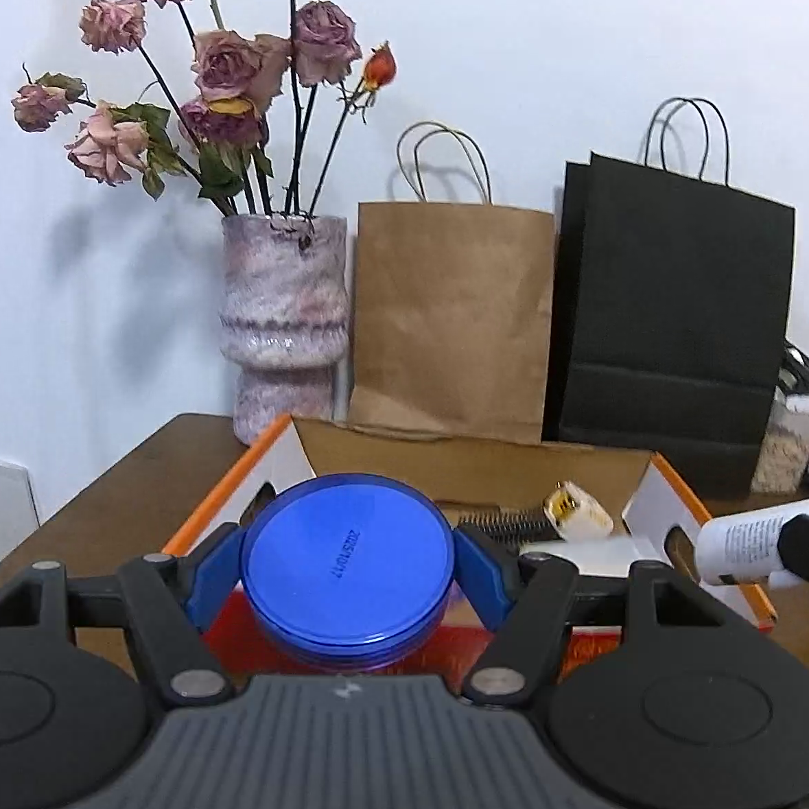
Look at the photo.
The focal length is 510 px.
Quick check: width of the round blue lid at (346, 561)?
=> 6.0 cm.
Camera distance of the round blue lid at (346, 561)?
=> 14.1 cm.
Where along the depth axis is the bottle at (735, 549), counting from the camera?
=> 14.1 cm.
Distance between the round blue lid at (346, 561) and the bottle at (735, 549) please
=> 14.1 cm.
